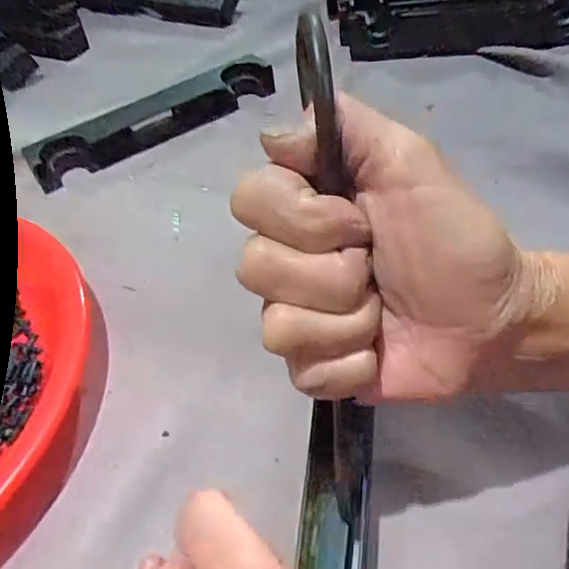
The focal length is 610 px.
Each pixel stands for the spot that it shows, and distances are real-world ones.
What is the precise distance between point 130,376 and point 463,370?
0.176 m

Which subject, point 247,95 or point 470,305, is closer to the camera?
point 470,305

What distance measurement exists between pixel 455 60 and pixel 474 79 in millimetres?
30

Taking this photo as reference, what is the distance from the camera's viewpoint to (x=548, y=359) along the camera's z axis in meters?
0.214

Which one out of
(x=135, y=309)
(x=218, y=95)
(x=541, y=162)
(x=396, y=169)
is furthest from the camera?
(x=218, y=95)

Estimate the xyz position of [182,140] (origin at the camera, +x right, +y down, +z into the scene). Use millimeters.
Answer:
(-75, -106, 449)

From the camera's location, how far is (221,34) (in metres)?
0.565

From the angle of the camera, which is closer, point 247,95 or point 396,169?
point 396,169

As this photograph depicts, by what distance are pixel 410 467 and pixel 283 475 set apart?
5.5 cm

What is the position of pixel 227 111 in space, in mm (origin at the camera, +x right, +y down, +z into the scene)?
(-44, -134, 473)

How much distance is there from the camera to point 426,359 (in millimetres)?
203

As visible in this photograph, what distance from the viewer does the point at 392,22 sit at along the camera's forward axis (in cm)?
50.2

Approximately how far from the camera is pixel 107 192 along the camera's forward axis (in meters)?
0.410

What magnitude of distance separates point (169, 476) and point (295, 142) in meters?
0.160

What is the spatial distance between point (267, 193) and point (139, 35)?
0.477 meters

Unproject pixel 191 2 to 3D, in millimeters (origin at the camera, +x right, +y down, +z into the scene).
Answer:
(-88, -267, 575)

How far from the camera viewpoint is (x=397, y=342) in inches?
8.06

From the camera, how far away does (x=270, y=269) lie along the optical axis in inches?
7.51

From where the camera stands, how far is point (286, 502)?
0.251 m

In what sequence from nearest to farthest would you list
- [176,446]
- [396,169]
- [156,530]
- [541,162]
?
[396,169] < [156,530] < [176,446] < [541,162]

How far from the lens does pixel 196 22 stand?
1.935 feet

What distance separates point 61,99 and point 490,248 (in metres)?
0.454

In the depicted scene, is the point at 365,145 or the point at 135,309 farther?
the point at 135,309
